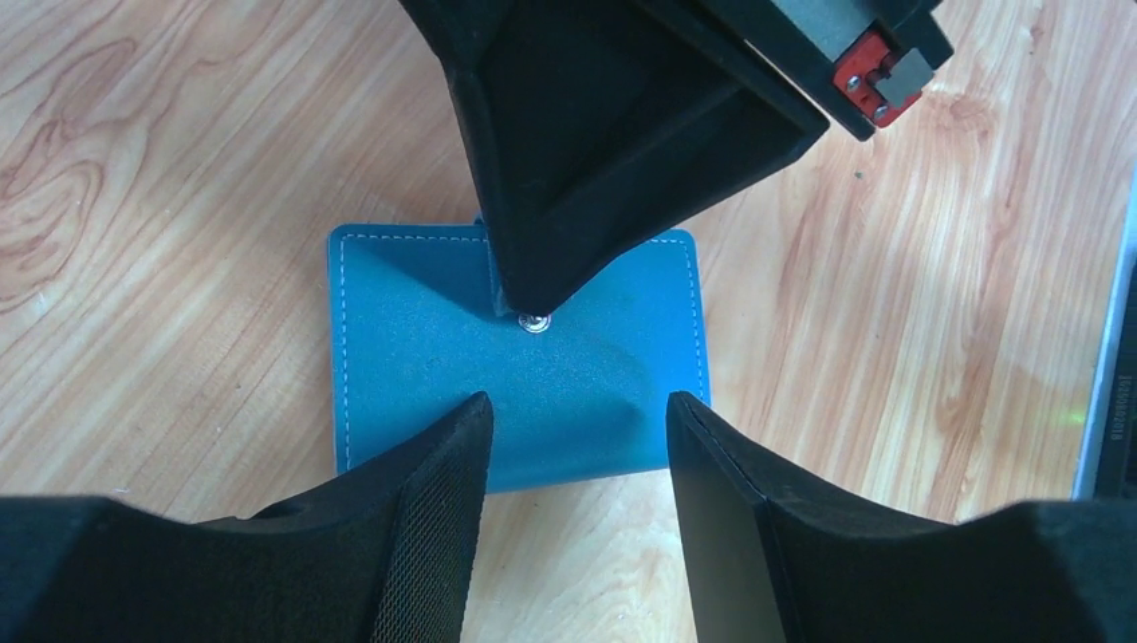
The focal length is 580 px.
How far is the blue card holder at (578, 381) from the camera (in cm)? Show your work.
Actual size ≈ 10.6 cm
Opposite edges: (333, 358), (705, 358)
Size in pixels = 705 - 333 = 372 px
Distance from the camera = focal length * actual size / size in pixels = 580 * 10.6 / 372 = 16.5 cm
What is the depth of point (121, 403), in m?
0.14
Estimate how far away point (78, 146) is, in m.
0.15
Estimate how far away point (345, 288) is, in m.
0.14
